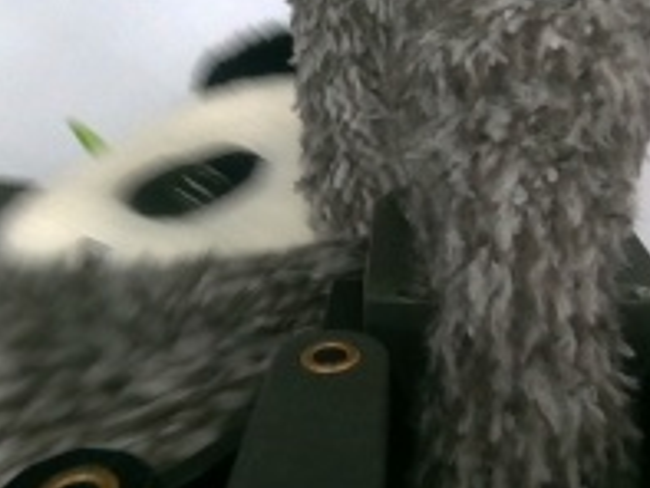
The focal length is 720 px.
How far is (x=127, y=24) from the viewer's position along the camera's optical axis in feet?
0.943

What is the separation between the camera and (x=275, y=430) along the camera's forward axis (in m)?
0.065

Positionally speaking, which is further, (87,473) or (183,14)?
(183,14)

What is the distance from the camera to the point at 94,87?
0.284 meters

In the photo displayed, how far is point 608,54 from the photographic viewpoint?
72 mm

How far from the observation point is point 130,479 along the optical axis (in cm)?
6.4

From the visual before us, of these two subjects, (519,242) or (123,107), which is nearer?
(519,242)

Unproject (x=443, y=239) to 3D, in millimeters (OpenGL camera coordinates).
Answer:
(13, 1, -77)

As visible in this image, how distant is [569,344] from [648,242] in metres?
0.145

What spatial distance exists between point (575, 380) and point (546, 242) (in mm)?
14

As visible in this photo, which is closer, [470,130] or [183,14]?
[470,130]

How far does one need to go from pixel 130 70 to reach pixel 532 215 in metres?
0.237

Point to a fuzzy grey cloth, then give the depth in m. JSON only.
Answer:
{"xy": [509, 54], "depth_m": 0.072}

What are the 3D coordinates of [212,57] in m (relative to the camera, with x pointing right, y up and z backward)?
(-0.039, 0.067, -0.260)

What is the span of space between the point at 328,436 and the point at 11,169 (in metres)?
0.257

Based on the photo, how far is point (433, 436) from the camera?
76mm

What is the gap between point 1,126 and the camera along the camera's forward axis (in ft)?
0.967

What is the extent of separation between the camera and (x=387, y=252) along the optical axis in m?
0.090
